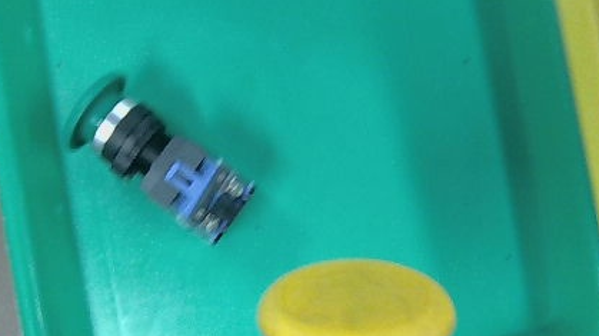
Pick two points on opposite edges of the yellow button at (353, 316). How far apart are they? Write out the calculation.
Physical size ≈ 4.2 cm
Endpoints: (259, 316), (455, 316)
Size in the image = 455 − 259 = 196 px
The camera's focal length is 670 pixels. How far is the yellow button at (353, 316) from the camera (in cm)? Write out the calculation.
Depth = focal length × physical size / size in the image = 670 × 4.2 / 196 = 14.4 cm
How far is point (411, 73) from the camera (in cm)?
30.3
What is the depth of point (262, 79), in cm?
30.3
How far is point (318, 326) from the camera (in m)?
0.135
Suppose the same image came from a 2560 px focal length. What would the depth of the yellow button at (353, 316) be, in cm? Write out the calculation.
Depth = focal length × physical size / size in the image = 2560 × 4.2 / 196 = 54.9 cm
